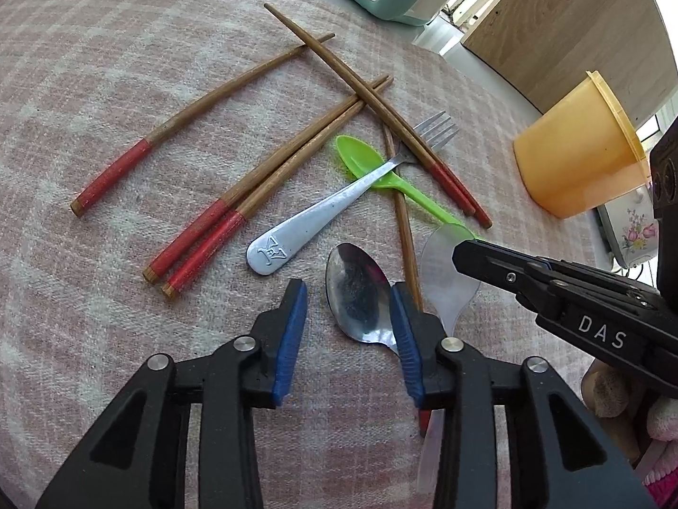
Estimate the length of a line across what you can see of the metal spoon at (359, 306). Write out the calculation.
Real size ≈ 4.8 cm
Edges: (352, 244), (364, 343)
Size in the image = √((364 - 352)² + (343 - 244)²) = 100 px
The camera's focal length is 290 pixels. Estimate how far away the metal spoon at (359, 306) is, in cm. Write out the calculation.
Depth = focal length · real size / size in the image = 290 · 4.8 / 100 = 13.9 cm
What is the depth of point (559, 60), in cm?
36.7
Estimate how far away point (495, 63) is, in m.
0.402
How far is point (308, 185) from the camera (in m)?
0.150
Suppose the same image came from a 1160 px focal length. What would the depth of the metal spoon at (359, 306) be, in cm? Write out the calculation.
Depth = focal length · real size / size in the image = 1160 · 4.8 / 100 = 55.7 cm
